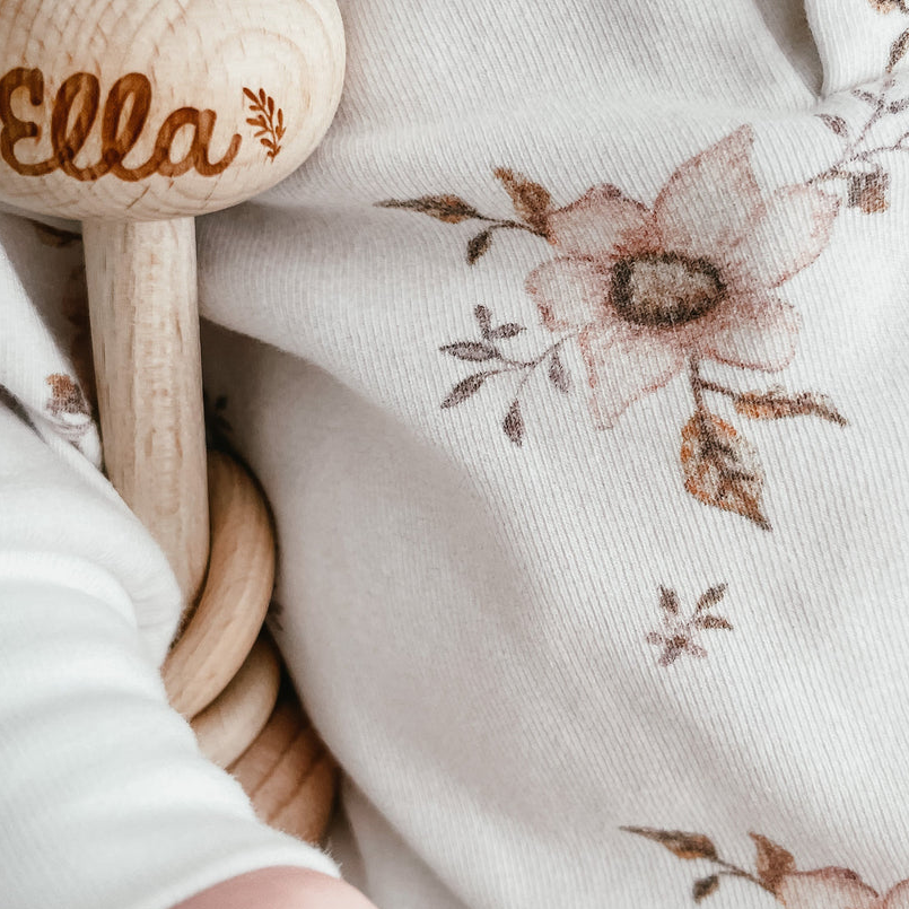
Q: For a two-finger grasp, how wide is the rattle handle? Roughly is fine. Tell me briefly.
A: I'd estimate 1 centimetre.
